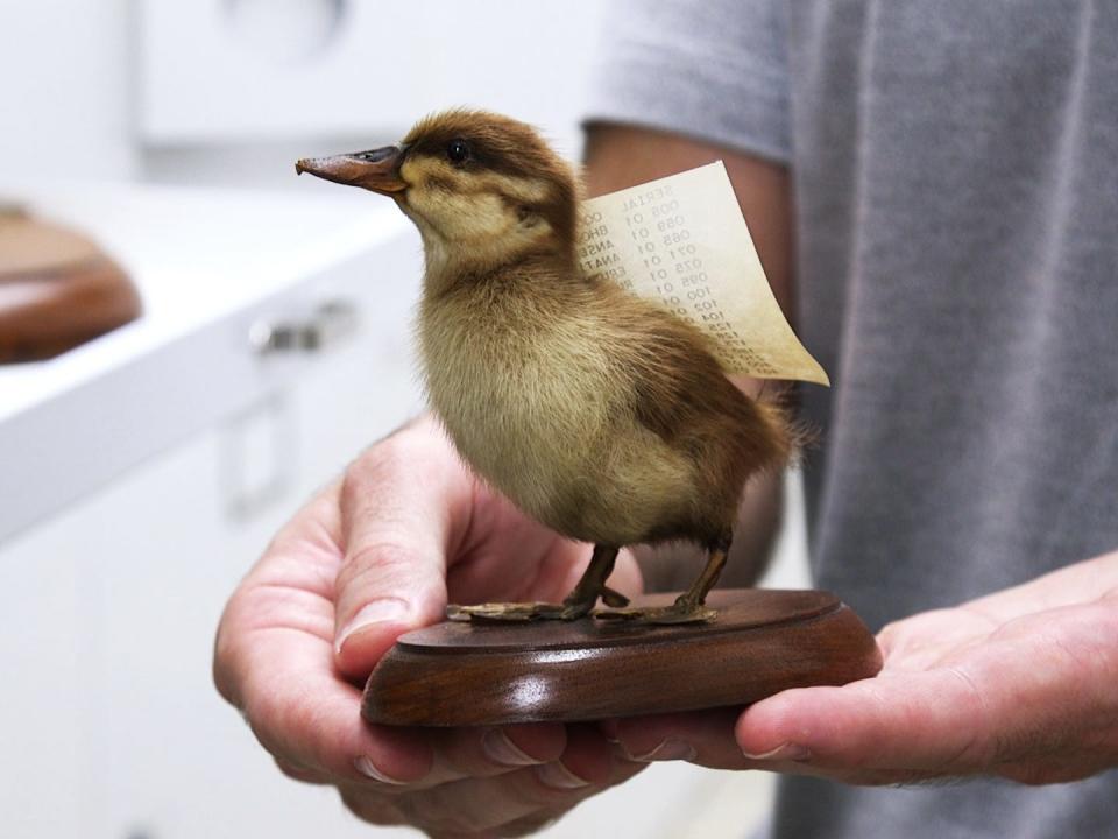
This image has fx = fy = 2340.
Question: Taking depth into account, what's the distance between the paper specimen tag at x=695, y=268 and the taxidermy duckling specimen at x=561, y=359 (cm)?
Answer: 4 centimeters

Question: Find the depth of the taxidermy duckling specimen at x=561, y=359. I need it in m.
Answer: 0.57 meters

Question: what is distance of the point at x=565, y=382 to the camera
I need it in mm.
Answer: 565 millimeters

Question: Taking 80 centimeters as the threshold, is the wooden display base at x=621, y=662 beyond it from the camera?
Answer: no

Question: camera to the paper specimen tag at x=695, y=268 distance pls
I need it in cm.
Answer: 56 centimeters

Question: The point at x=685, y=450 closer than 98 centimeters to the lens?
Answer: yes

